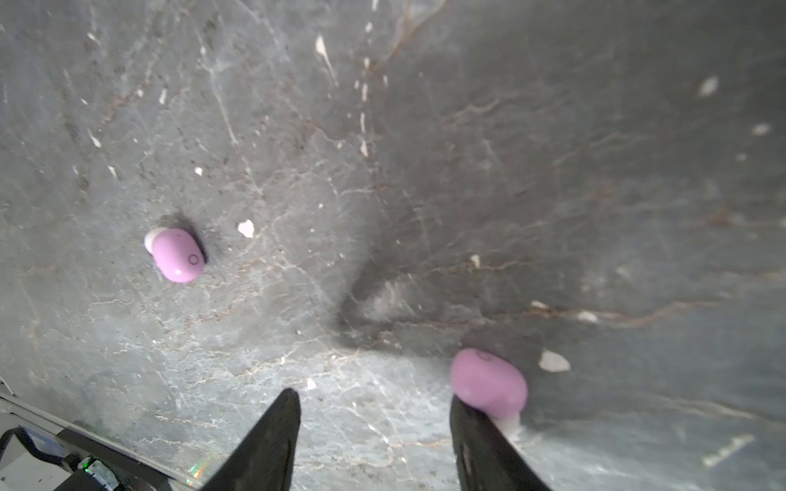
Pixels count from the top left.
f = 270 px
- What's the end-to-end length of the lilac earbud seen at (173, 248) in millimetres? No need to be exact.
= 24
